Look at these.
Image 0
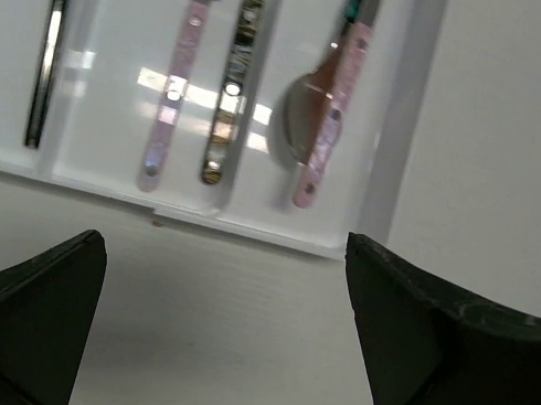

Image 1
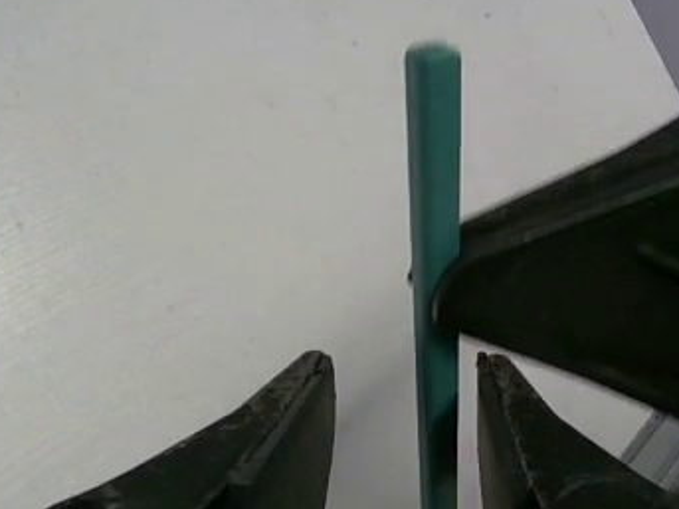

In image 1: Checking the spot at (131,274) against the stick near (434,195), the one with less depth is the stick near (434,195).
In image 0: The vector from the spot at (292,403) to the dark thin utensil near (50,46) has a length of 269 millimetres.
